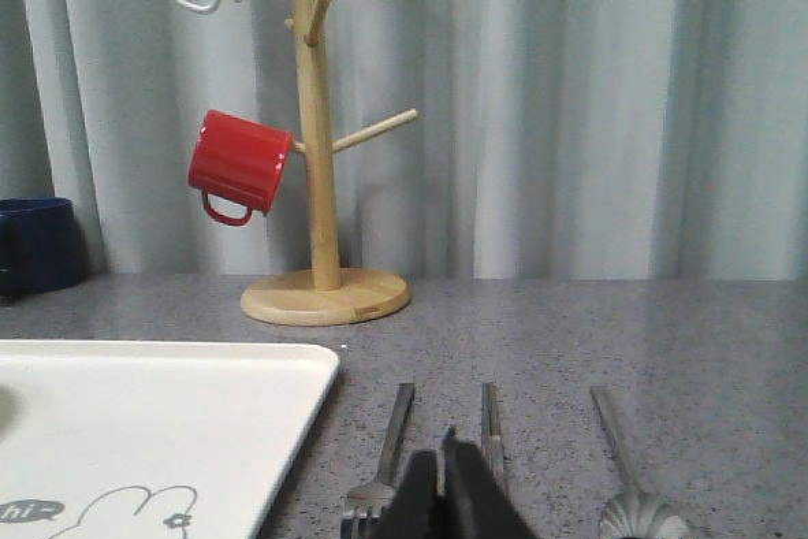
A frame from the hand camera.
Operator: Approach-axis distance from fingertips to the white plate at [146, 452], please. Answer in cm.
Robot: About 20.9 cm.
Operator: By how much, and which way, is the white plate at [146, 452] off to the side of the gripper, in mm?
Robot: Left: 155 mm.
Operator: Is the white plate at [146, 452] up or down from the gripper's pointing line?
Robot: Down.
